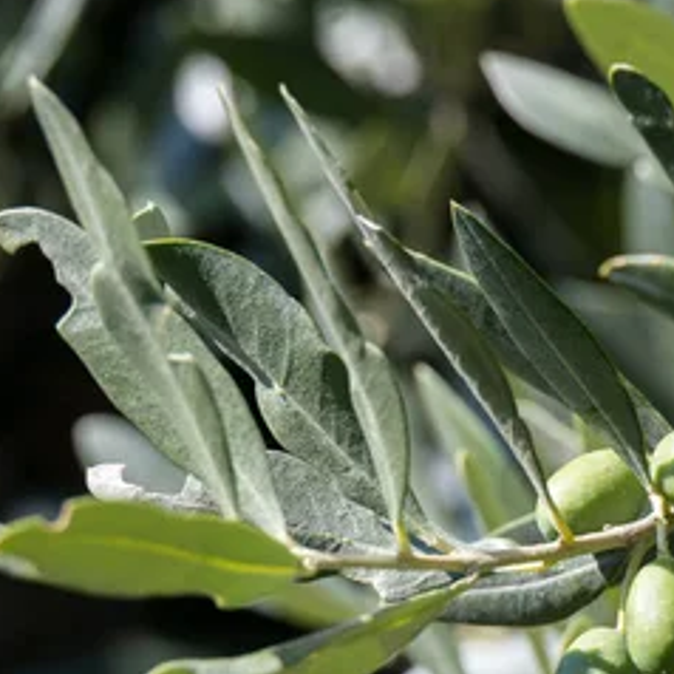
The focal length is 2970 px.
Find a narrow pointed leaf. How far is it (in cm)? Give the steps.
Position in the image: (349, 335)
Edge pixels: (281, 92), (400, 533)
Size in pixels = sqrt((400 - 281)**2 + (533 - 92)**2) = 457 px
Real size ~ 6.3 cm
Depth = focal length * real size / size in pixels = 2970 * 6.3 / 457 = 40.9 cm
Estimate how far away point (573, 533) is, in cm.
43.0
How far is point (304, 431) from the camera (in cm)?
43.2
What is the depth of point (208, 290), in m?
0.431
